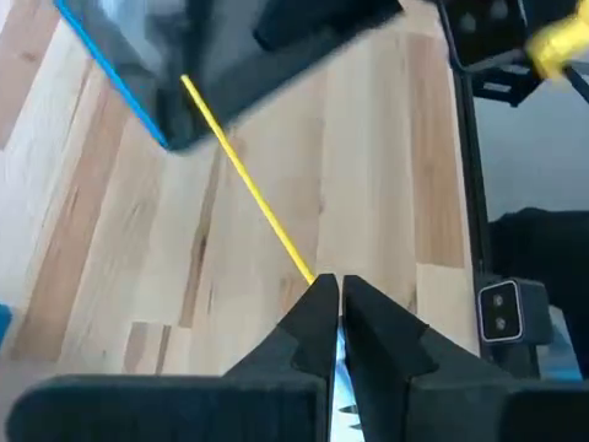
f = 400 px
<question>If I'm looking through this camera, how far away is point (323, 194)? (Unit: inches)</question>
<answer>around 12.9 in</answer>
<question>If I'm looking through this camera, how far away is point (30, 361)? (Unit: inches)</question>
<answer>around 10.3 in</answer>
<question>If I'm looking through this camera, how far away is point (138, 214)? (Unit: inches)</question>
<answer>around 11.9 in</answer>
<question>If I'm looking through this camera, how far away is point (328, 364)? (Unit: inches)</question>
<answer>around 2.4 in</answer>
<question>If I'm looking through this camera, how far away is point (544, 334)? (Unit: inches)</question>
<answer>around 11.3 in</answer>
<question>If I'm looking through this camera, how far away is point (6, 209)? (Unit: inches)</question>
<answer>around 11.4 in</answer>
